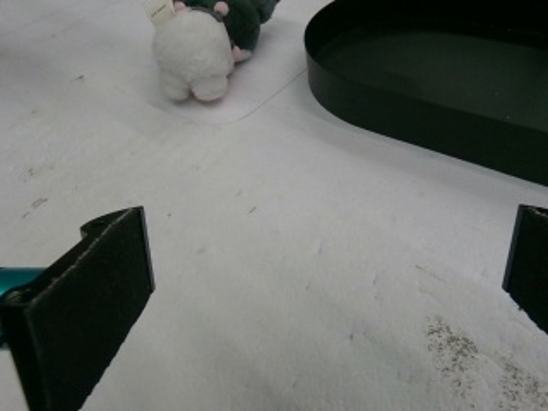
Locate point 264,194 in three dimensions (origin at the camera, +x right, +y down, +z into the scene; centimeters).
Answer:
(-0.5, -0.6, 19.8)

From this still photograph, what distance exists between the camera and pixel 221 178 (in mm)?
210

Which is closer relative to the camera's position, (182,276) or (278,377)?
(278,377)

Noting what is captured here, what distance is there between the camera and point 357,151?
0.210 metres

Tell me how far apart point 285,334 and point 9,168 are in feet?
0.703

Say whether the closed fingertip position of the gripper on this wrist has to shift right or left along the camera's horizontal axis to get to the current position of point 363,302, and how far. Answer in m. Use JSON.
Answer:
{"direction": "right", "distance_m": 0.024}

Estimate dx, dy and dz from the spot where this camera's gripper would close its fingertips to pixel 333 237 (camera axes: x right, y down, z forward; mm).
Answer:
(15, 8, 62)

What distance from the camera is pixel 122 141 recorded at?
247 millimetres

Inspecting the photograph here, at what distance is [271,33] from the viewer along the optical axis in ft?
1.064

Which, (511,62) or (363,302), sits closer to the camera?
(363,302)

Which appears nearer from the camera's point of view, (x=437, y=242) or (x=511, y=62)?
(x=437, y=242)

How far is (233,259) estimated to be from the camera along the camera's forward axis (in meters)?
0.174

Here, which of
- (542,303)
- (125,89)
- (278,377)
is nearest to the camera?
(542,303)

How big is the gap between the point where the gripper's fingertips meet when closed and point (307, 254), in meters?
0.060

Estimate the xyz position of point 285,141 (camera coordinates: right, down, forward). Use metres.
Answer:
(0.007, -0.039, 0.224)

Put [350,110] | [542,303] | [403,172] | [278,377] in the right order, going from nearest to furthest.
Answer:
[542,303] → [278,377] → [403,172] → [350,110]

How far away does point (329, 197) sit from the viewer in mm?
190

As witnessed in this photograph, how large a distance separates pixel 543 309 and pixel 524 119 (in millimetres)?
173

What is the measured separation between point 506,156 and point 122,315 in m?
0.183

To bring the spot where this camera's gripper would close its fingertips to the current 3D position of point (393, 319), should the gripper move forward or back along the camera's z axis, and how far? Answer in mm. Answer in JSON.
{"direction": "forward", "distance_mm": 32}

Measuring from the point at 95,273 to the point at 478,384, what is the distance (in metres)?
0.127

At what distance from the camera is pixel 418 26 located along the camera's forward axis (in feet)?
0.961

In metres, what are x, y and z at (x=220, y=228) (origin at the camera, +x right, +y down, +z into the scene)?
(-0.027, 0.012, 0.187)

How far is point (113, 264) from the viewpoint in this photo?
0.074 metres

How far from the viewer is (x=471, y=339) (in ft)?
0.442

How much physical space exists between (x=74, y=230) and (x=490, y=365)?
0.656 ft

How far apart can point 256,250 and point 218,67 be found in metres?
0.131
